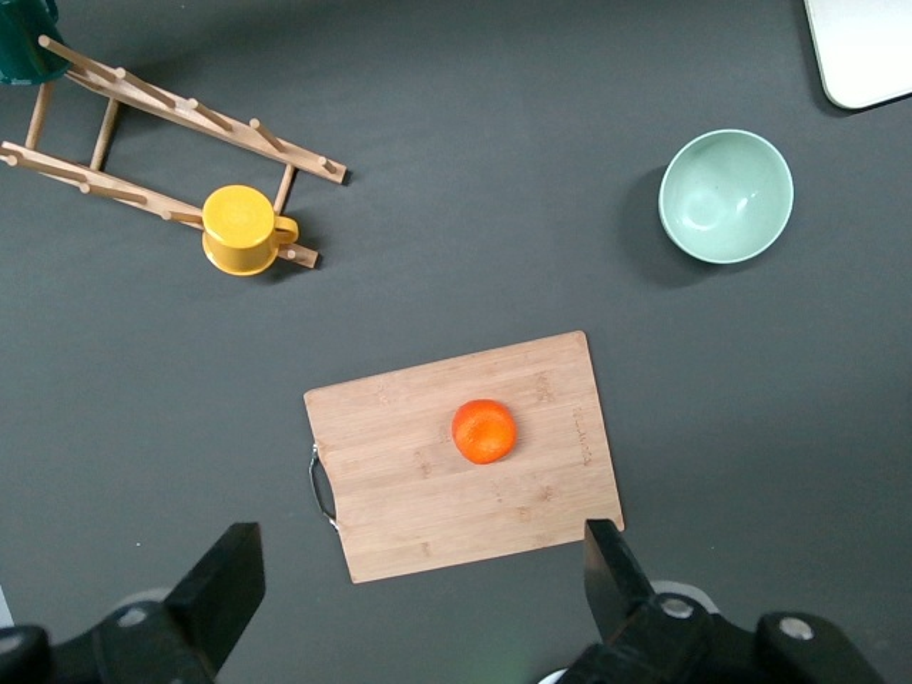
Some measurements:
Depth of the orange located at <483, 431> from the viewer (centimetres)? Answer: 58.0 centimetres
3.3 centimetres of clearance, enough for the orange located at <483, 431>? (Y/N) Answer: N
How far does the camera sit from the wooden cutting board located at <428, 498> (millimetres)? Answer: 647 millimetres
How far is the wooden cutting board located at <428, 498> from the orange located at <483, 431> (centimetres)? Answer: 12.7 centimetres
